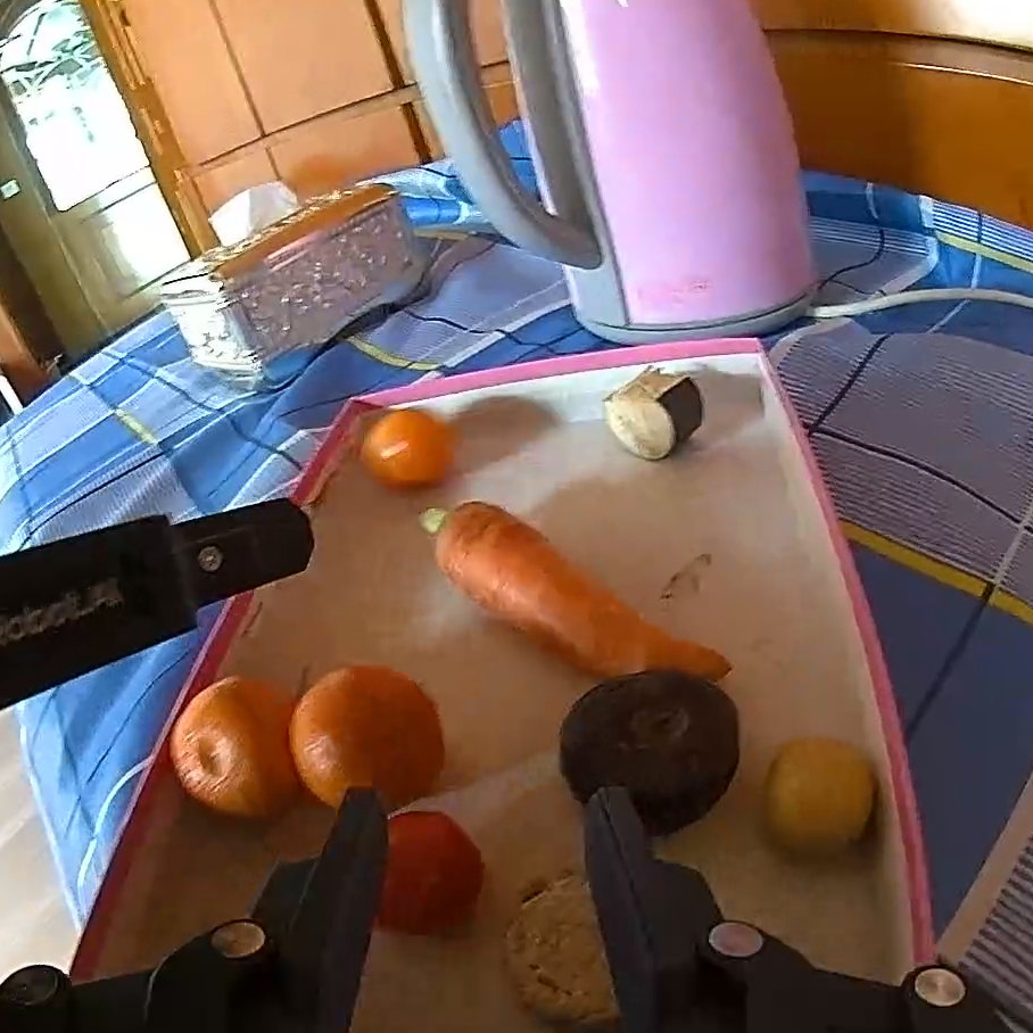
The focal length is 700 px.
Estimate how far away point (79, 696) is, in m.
0.264
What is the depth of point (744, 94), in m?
0.236
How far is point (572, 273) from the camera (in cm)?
33.2
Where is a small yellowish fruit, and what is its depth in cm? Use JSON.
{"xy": [818, 782], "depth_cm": 13.5}
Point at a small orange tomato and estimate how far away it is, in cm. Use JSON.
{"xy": [407, 448], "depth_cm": 27.4}
